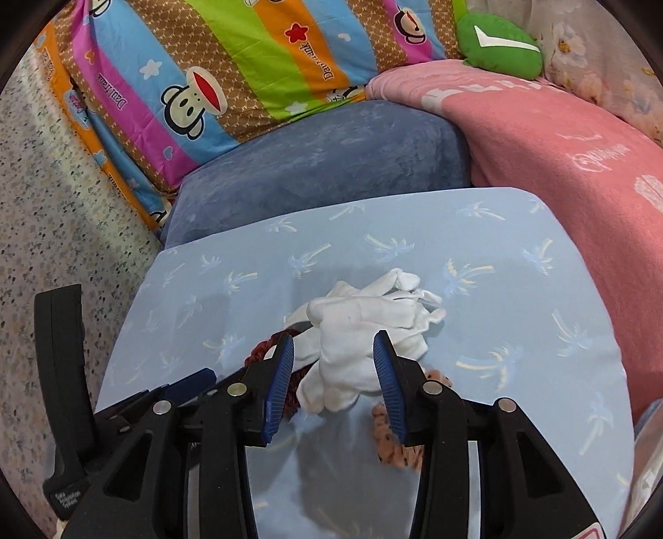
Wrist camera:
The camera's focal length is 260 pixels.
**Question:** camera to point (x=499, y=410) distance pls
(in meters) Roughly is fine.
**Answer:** The camera is 0.06 m from point (x=499, y=410).

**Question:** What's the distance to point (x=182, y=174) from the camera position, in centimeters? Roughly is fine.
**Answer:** I'd estimate 66 cm.

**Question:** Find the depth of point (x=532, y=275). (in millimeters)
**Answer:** Roughly 189 mm.

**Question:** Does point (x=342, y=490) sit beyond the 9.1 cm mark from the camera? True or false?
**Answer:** True

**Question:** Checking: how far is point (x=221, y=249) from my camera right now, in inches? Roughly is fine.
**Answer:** Roughly 14 in.

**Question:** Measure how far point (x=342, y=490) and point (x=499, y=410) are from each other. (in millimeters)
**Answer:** roughly 137 mm

